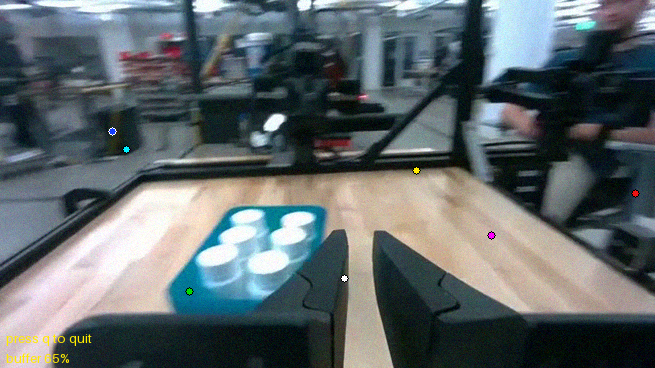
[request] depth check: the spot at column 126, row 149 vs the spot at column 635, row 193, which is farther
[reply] The spot at column 126, row 149 sits farther back.
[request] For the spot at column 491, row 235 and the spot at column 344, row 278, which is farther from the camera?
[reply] It would be the spot at column 491, row 235.
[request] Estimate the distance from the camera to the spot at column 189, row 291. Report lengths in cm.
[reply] The spot at column 189, row 291 sits about 31 centimetres away.
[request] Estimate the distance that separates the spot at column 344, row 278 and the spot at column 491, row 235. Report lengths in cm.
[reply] My estimate is 48 centimetres.
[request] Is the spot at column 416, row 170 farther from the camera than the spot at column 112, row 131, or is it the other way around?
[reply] I think the spot at column 112, row 131.
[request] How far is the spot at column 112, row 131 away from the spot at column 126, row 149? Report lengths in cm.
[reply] approx 23 centimetres
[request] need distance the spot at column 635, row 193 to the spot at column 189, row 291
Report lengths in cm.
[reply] I get 168 centimetres.
